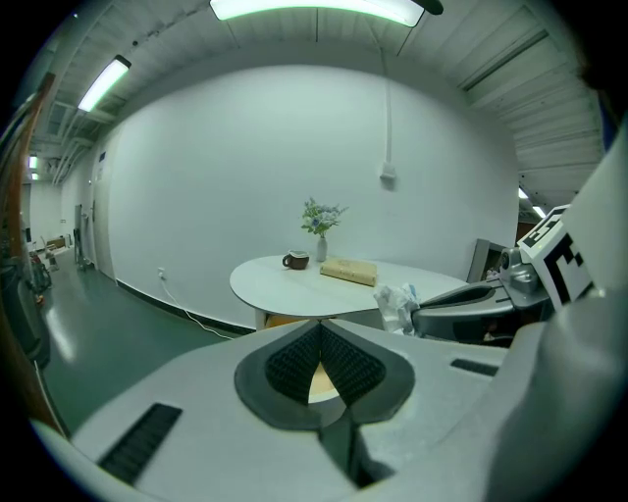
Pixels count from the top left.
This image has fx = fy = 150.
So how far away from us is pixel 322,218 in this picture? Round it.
27 inches.

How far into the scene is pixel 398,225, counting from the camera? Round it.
35 inches.

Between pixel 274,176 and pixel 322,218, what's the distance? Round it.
18 inches.

